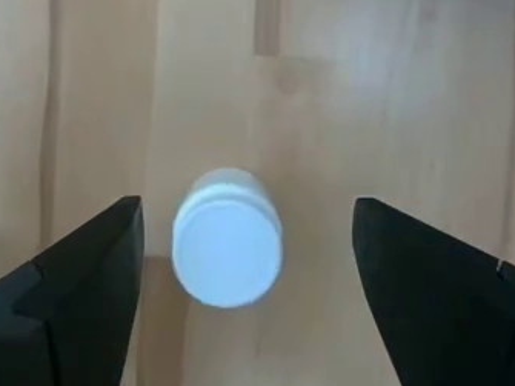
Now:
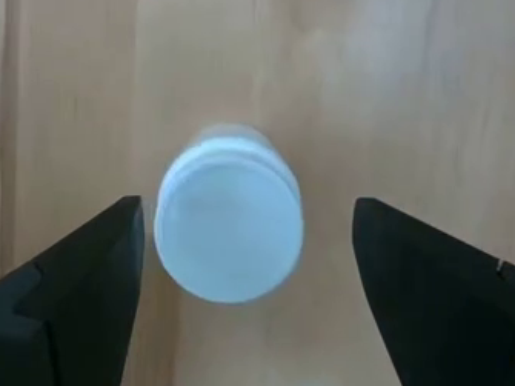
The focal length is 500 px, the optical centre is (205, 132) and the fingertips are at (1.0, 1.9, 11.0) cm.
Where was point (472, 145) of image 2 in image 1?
[422, 184]
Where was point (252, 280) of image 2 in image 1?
[244, 288]
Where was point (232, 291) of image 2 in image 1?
[230, 296]
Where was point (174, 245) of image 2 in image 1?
[188, 266]
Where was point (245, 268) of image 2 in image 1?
[238, 278]
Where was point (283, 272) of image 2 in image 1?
[268, 283]
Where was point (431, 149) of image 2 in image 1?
[388, 188]
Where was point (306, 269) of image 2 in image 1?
[289, 282]
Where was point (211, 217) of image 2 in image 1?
[213, 244]
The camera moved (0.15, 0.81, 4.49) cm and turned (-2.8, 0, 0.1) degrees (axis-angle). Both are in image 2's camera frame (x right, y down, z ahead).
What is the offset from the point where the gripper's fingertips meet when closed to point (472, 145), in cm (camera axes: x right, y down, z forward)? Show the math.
Match in image 1: (422, 184)
Lens distortion: small
With the camera's turn undone = (422, 184) rotated by (2.8, 0, -0.1) degrees = (421, 159)
Parallax in x = 421 - 472 = -51 px
Pixels from centre = 421 - 205 = 216 px
Depth = (focal length * move right - pixels from centre * move ahead) / parallax = (500 * 0.15 - 216 * 4.49) / (-51) = (75 - 969.84) / (-51) = -894.84 / (-51) = 17.5 cm
Right of the camera = (x - centre x) * depth / focal length = (472 - 205) * 17.5 / 500 = 9.3 cm
Down from the camera = (y - centre y) * depth / focal length = (145 - 132) * 17.5 / 500 = 0.5 cm
Offset = (right, down, depth) - fingertips = (9.3, 0.5, 17.5) - (1.0, 1.9, 11.0) = (8.3, -1.4, 6.5) cm
Between the fingers? no
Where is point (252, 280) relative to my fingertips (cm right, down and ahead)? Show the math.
Match in image 1: (244, 288)
Lens distortion: small, but the shift is too small to rely on once the turn is undone
Estimated depth ~ 11.8 cm
Right of the camera = (x - centre x) * depth / focal length = (252 - 205) * 11.8 / 500 = 1.1 cm
Down from the camera = (y - centre y) * depth / focal length = (280 - 132) * 11.8 / 500 = 3.5 cm
Offset = (right, down, depth) - fingertips = (1.1, 3.5, 11.8) - (1.0, 1.9, 11.0) = (0.1, 1.6, 0.8) cm
Between the fingers? maybe
